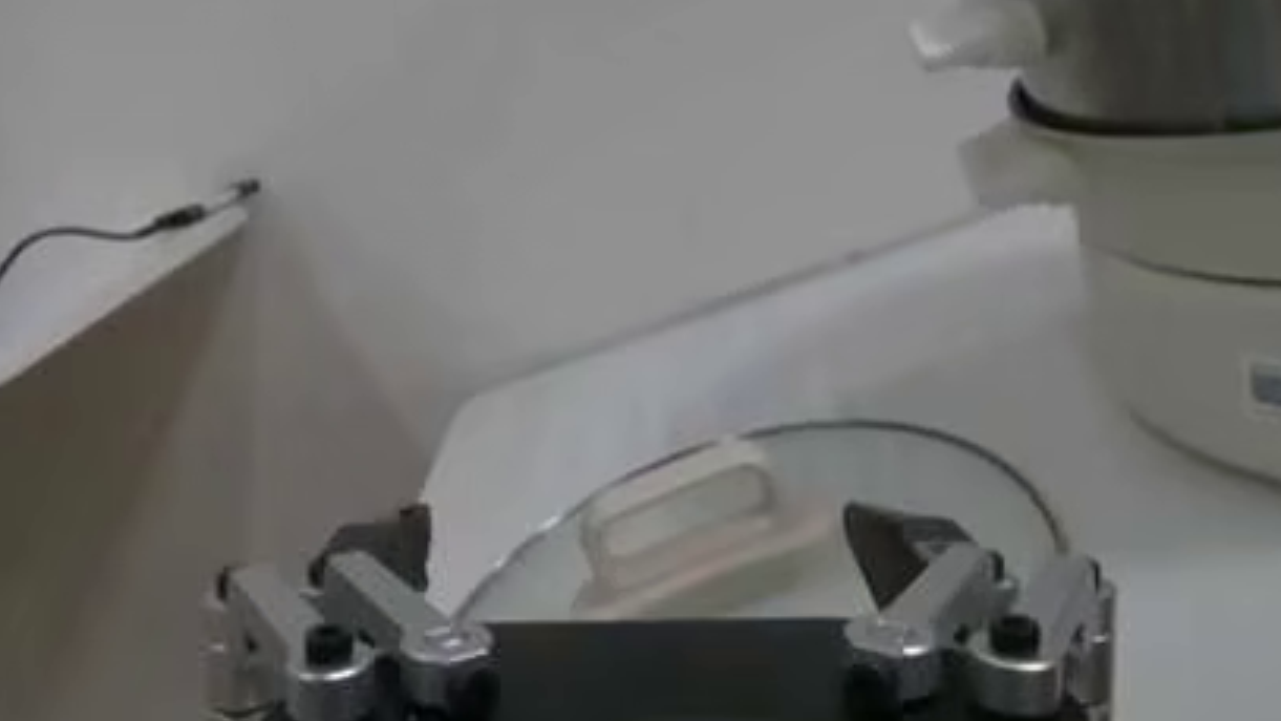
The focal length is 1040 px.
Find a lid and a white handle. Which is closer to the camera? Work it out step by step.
Lid: pixel (712, 536), depth: about 44.3 cm
White handle: pixel (986, 36), depth: about 39.8 cm
Comparison: 39.8 < 44.3
Closer: white handle
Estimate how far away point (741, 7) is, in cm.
71.9
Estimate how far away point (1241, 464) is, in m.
0.38
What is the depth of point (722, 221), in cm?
77.0
